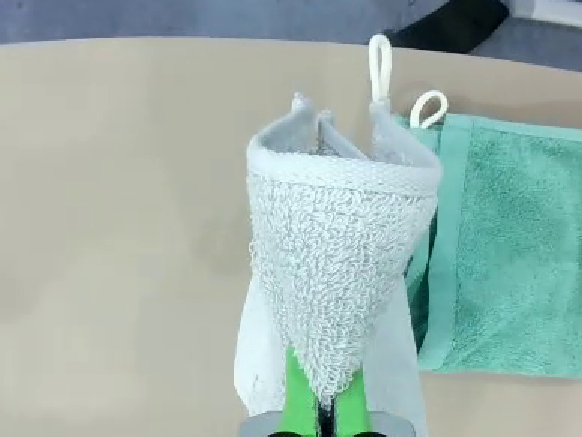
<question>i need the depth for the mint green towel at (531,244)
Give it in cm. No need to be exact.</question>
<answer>Roughly 33 cm</answer>
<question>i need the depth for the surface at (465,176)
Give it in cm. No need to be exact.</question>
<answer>Roughly 34 cm</answer>
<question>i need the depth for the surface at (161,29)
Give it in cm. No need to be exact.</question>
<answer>Roughly 129 cm</answer>
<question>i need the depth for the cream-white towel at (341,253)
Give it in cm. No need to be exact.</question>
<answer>Roughly 12 cm</answer>
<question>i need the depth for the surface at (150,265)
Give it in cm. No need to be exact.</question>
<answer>Roughly 42 cm</answer>
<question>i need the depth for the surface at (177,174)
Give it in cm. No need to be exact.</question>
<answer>Roughly 40 cm</answer>
